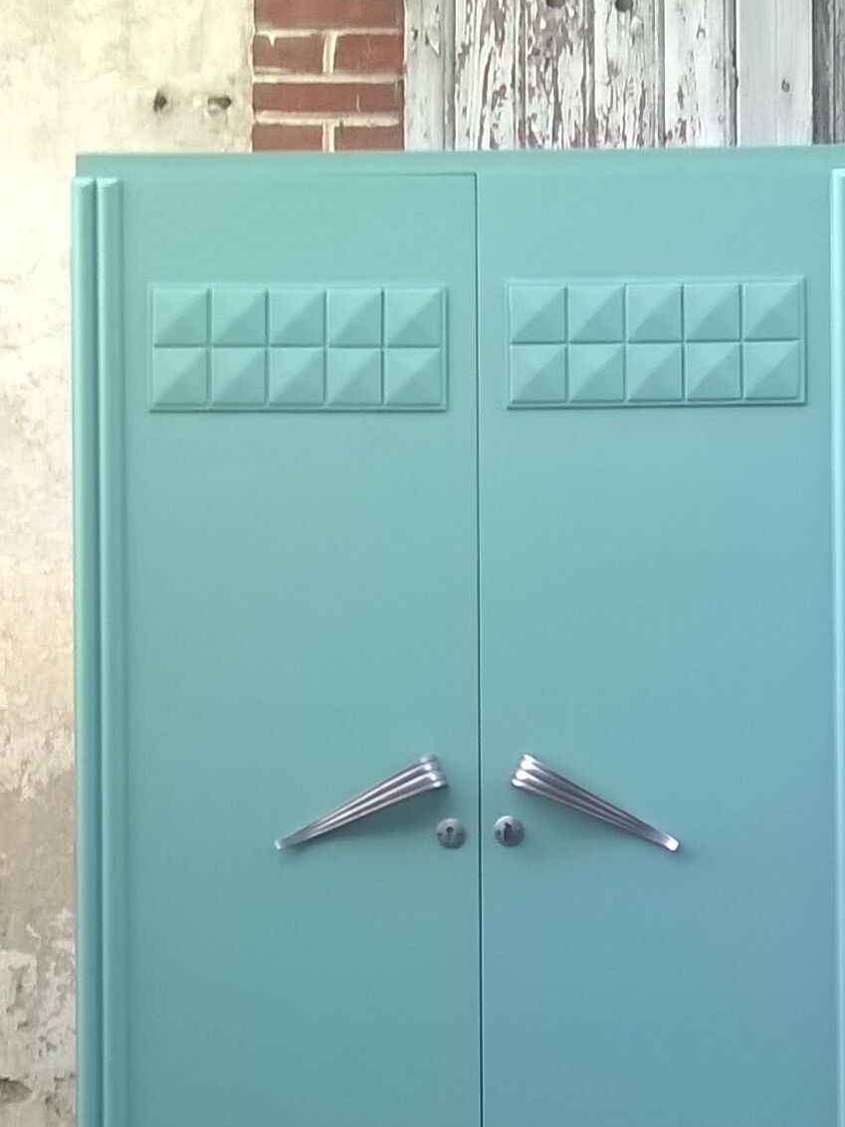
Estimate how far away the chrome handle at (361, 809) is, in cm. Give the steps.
Edge pixels: (279, 851), (441, 770)
Real size ≈ 21.5 cm
Apparent size = sqrt((441 - 279)^2 + (851 - 770)^2) = 181 px
Focal length ≈ 2260 px
Depth = focal length * real size / apparent size = 2260 * 21.5 / 181 = 268.5 cm
